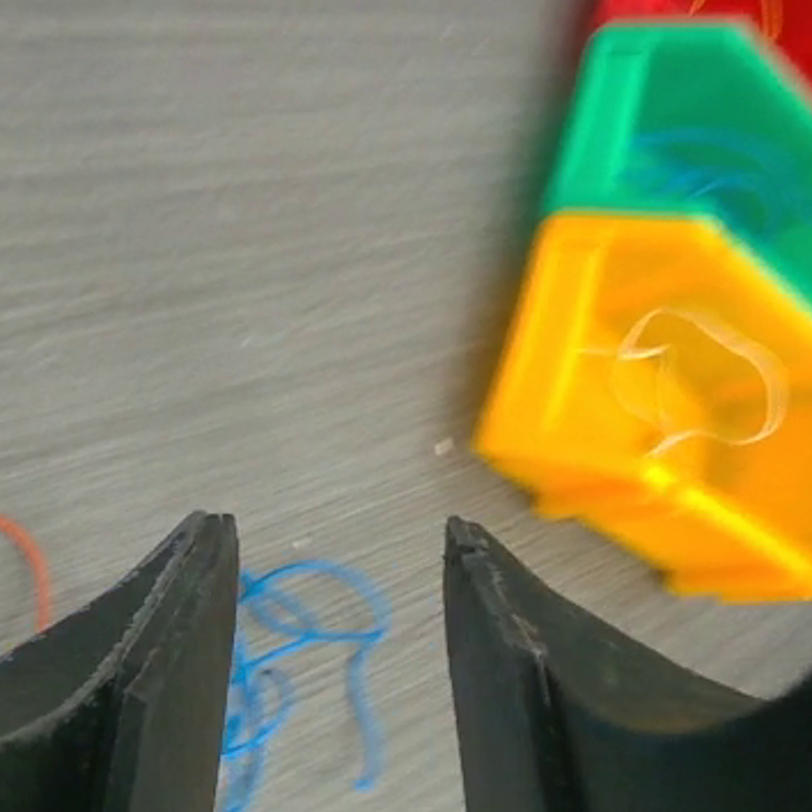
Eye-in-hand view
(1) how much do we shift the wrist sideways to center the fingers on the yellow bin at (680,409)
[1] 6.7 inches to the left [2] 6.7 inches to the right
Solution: 2
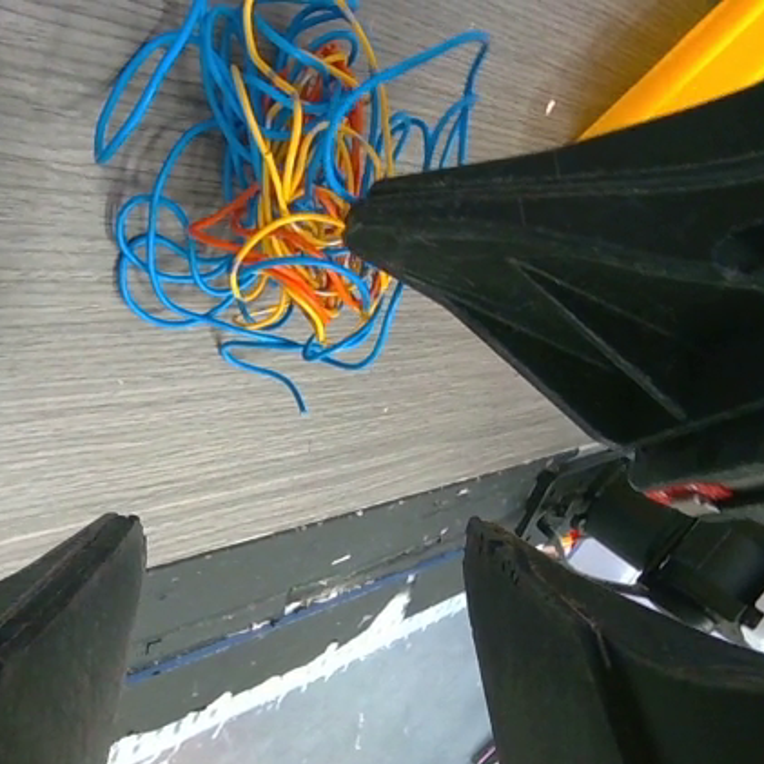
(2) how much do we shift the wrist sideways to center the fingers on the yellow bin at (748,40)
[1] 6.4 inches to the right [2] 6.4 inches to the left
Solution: 1
